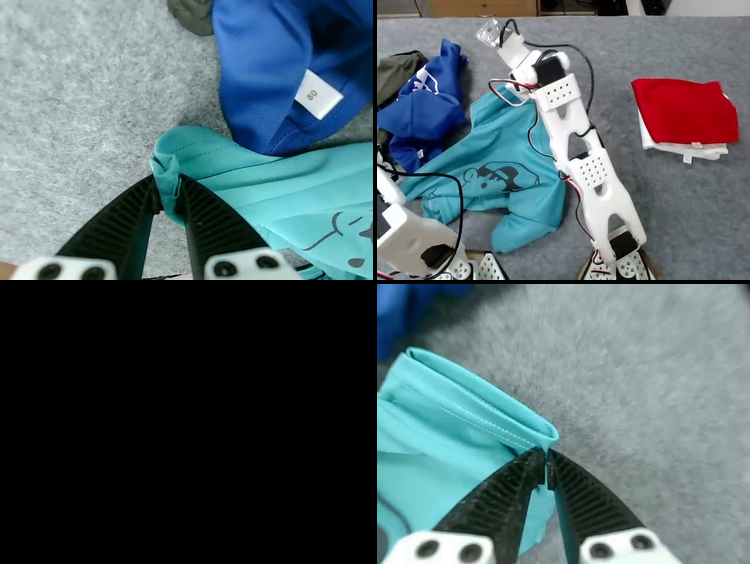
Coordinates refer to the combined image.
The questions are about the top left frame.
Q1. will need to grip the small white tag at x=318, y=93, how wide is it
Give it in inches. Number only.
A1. 0.7

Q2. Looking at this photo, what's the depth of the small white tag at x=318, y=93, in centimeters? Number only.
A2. 11.5

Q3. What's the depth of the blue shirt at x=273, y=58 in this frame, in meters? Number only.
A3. 0.113

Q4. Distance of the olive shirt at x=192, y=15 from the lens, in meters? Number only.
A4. 0.104

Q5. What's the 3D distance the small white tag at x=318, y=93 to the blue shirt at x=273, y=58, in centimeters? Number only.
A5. 2.5

